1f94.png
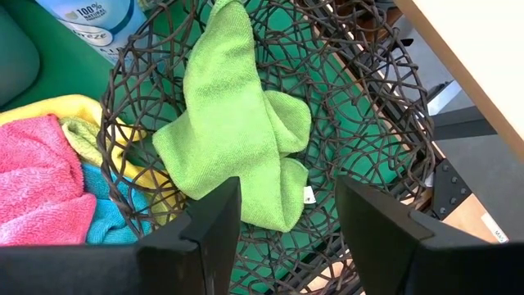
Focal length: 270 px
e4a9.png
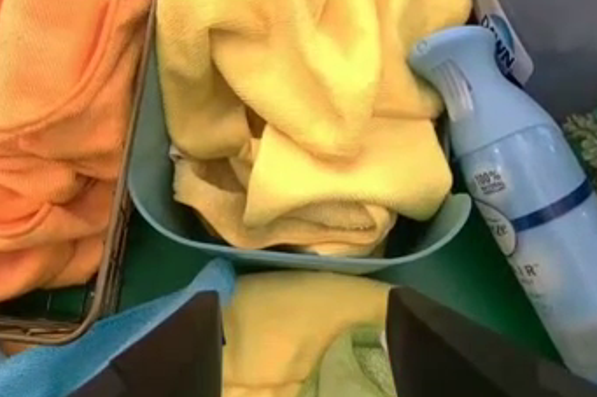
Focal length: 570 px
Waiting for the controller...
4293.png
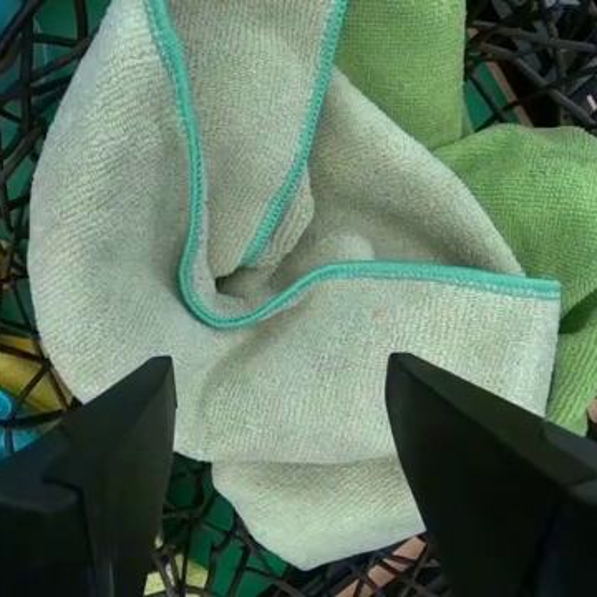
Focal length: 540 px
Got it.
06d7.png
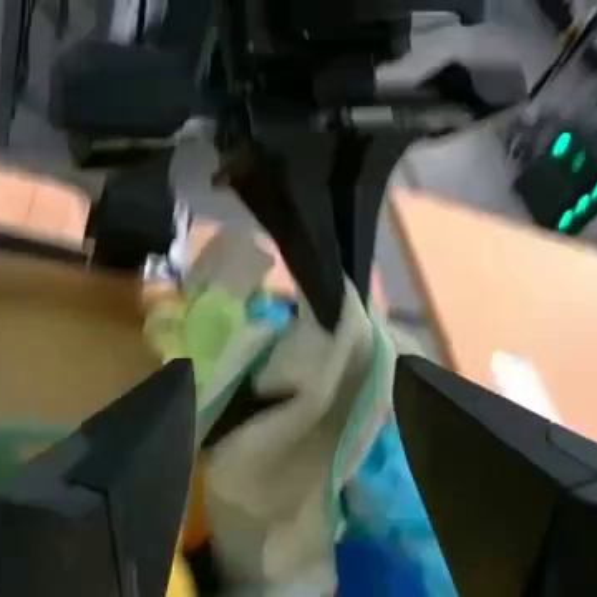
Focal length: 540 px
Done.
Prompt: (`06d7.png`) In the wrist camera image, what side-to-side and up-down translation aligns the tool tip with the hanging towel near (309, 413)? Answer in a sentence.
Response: Move the gripper 0.7 in to the right and 2.4 in down.

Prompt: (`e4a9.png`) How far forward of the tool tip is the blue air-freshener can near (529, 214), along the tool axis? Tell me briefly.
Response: About 8.1 in.

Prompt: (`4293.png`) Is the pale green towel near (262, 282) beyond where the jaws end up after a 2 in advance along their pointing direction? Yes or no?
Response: yes

